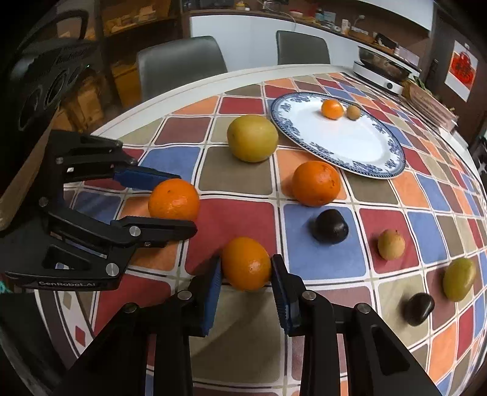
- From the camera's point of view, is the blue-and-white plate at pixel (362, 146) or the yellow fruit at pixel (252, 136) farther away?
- The blue-and-white plate
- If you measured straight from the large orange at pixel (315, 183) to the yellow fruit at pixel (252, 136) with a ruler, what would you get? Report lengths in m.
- 0.07 metres
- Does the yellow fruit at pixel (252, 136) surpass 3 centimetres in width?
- Yep
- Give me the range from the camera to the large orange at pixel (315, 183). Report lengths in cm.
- 13 centimetres
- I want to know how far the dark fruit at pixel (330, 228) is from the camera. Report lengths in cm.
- 13 centimetres
